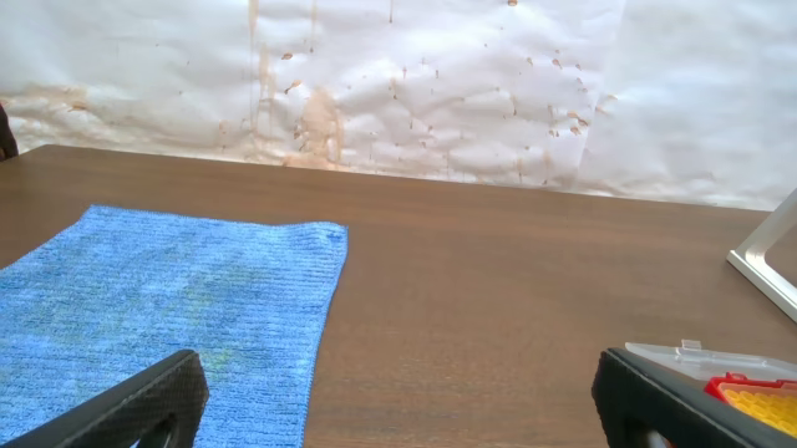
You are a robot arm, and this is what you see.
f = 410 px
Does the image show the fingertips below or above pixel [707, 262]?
below
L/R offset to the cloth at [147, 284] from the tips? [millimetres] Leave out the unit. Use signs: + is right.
-232
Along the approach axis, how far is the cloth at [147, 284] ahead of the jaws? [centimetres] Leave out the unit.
21.3
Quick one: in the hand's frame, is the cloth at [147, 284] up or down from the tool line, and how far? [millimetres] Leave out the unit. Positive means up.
-134
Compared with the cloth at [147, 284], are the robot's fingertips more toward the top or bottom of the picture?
bottom
